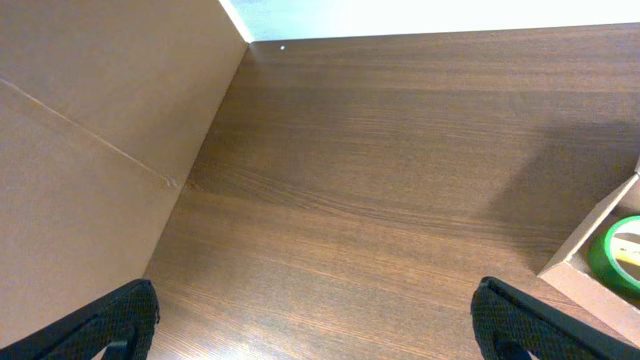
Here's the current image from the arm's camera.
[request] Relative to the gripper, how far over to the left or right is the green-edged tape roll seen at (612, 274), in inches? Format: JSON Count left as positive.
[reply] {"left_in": -13.4}
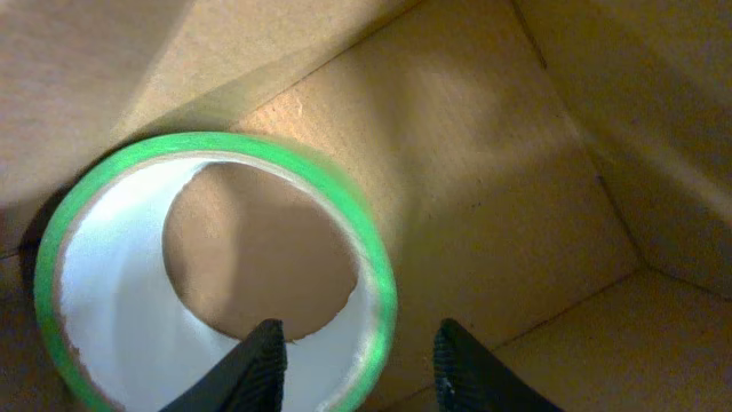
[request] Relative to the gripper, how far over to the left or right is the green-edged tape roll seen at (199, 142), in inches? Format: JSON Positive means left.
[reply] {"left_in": 1.8}
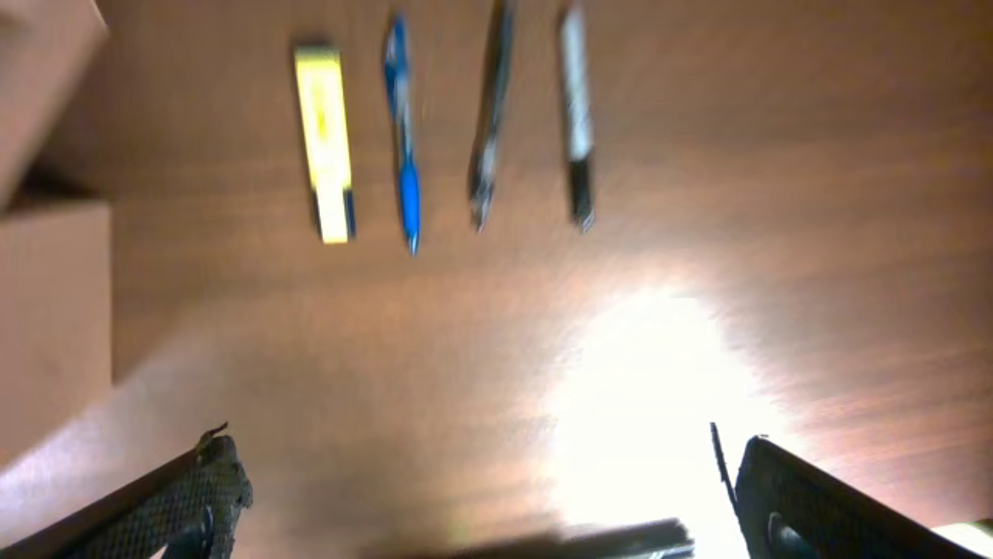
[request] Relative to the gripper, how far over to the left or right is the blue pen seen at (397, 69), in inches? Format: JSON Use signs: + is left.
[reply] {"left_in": 2.4}
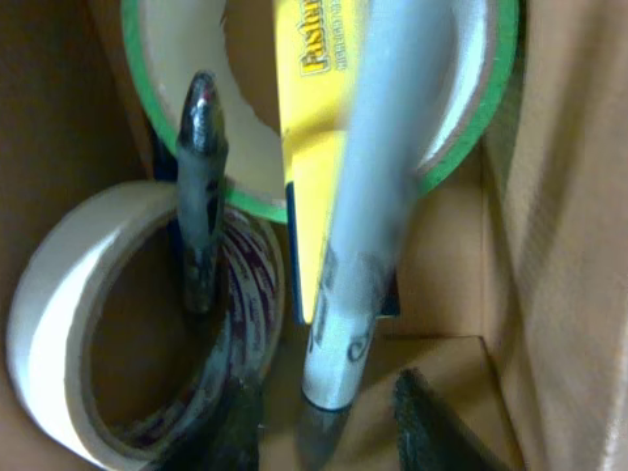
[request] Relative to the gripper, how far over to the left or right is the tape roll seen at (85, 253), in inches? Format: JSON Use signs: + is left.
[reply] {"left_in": 2.4}
